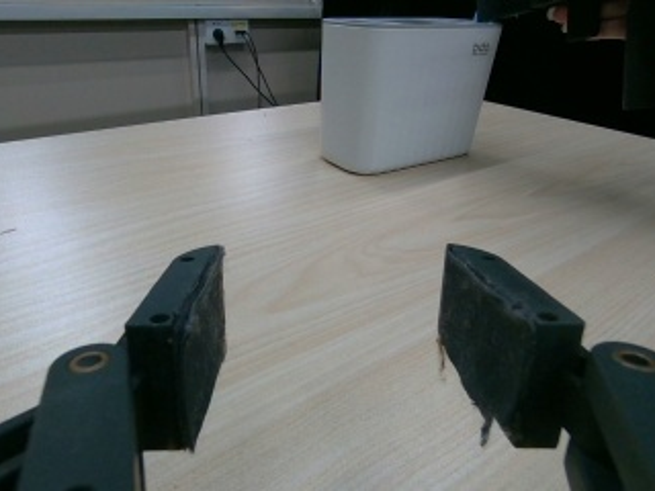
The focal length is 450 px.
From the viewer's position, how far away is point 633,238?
0.981 feet

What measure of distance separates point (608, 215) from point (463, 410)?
0.772 ft

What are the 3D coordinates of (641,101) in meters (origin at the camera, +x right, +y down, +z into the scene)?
(0.227, -0.105, 0.335)

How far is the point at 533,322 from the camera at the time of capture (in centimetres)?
7.1

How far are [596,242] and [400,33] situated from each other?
18.9 cm

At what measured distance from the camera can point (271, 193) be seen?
0.33 meters

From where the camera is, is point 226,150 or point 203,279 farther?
point 226,150

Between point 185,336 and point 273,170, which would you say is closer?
point 185,336

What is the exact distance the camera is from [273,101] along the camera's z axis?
172.7 centimetres

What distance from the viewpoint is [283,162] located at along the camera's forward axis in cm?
38.5

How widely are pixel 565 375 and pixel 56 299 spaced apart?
0.697 feet

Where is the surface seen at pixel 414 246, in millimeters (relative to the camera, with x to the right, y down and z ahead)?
(52, 1, 271)

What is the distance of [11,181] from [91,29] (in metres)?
1.21

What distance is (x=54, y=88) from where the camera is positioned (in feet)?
4.17

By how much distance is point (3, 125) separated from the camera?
1232 mm

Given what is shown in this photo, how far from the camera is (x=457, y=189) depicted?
355 mm

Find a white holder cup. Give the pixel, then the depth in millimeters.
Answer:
(404,91), 339 millimeters

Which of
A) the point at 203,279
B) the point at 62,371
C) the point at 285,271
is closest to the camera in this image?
the point at 62,371
